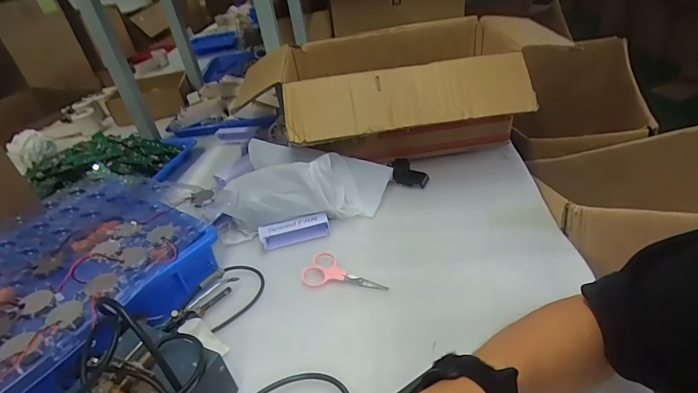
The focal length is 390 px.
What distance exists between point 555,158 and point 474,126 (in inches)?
7.51

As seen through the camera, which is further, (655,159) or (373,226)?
(655,159)

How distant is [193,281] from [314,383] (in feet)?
0.663

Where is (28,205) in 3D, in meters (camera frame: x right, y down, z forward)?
(-0.464, 0.013, 0.567)

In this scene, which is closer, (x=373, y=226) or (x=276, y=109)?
(x=373, y=226)

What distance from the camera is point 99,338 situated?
1.257ft

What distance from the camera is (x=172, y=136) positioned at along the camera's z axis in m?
0.914

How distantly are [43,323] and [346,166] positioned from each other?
40.8cm

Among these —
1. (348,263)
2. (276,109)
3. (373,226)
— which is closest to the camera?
(348,263)

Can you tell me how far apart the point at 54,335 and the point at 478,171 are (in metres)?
0.616

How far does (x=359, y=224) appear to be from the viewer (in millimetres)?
591

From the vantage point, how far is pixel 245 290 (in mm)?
503

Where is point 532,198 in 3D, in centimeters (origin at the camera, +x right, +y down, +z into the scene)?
(28.2, 0.3, 60.2)

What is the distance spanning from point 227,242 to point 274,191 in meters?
0.108

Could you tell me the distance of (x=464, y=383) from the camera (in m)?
0.258

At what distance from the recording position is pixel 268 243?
56.2 centimetres

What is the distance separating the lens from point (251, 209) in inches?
22.16

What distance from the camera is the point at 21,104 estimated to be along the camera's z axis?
1.441 meters

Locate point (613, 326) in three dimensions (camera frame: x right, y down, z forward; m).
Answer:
(0.208, 0.102, 0.309)

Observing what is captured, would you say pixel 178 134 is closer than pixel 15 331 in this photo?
No

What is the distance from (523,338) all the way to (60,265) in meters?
0.487

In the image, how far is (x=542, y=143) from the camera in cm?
76.0

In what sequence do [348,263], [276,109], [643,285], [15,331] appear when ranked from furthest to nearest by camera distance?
1. [276,109]
2. [348,263]
3. [15,331]
4. [643,285]
